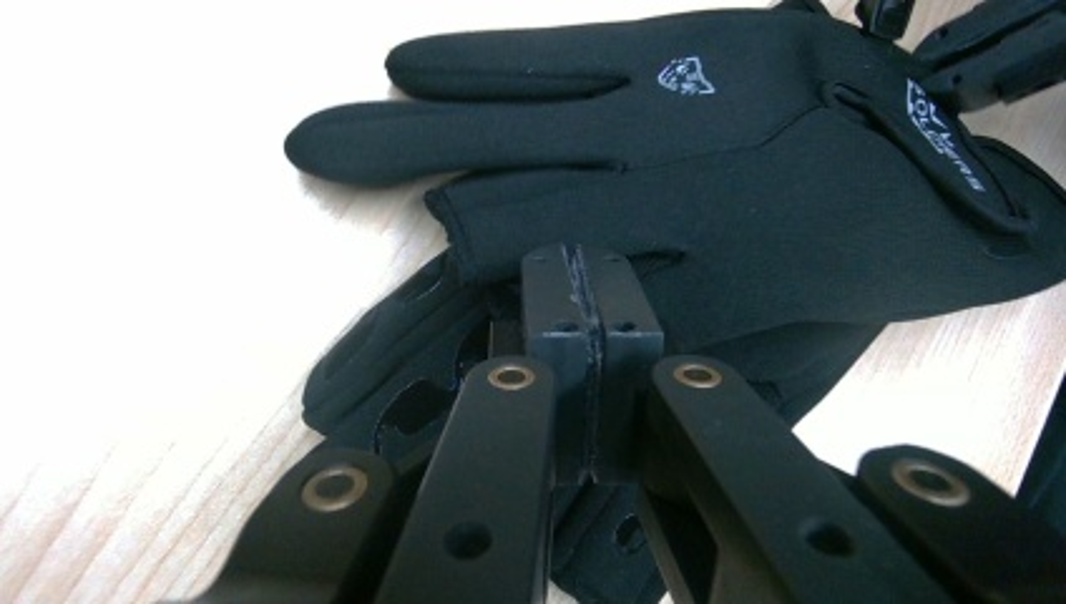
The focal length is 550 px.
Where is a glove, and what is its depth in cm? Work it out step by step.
Pixel: (722, 142)
Opposite edges: (389, 55), (1016, 296)
Size in the image = sqrt((1016 - 389)^2 + (296 - 55)^2) = 672 px
Physical size: about 17.2 cm
Distance from the camera = focal length * physical size / size in the image = 550 * 17.2 / 672 = 14.1 cm
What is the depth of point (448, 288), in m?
0.118
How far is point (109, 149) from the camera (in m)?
0.128
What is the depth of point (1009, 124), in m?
0.200
